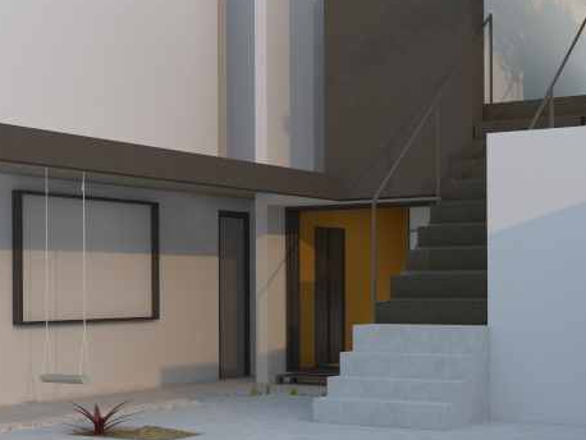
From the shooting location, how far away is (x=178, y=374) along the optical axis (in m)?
12.9

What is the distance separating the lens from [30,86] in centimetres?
1127

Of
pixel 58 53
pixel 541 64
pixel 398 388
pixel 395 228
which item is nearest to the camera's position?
pixel 398 388

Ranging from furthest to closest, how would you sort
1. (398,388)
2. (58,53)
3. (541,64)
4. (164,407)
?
(541,64), (58,53), (164,407), (398,388)

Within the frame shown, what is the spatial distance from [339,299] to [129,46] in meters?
4.10

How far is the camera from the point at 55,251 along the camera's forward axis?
1142 cm

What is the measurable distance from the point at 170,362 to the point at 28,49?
375 centimetres

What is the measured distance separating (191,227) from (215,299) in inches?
37.4

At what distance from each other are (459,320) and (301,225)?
4724mm

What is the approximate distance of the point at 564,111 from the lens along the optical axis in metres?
11.0

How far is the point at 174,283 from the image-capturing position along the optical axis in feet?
42.3

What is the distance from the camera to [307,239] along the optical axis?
1366cm

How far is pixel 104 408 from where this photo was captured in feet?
34.3

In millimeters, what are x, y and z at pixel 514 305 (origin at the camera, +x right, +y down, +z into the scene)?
(1715, 656, 8603)

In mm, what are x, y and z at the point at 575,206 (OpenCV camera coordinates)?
(2121, -105, 8368)

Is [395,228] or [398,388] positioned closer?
[398,388]

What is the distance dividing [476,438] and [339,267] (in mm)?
6741

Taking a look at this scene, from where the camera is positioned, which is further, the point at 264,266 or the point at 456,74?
the point at 264,266

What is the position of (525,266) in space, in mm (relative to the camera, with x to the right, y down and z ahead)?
(1785, 357, 8567)

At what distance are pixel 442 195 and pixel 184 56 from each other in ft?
13.3

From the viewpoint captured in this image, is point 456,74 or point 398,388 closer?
point 398,388

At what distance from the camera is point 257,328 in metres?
13.0

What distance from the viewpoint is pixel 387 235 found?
15.3m
